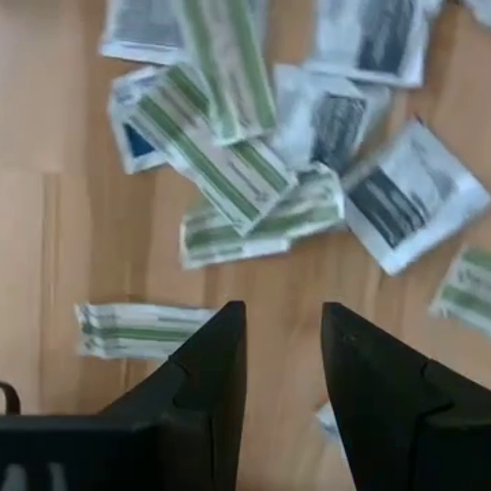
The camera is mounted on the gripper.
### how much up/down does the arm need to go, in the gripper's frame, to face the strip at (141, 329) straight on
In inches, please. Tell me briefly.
Just 2.7 inches down.

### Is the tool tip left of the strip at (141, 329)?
no

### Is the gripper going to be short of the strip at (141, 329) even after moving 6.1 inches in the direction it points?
no

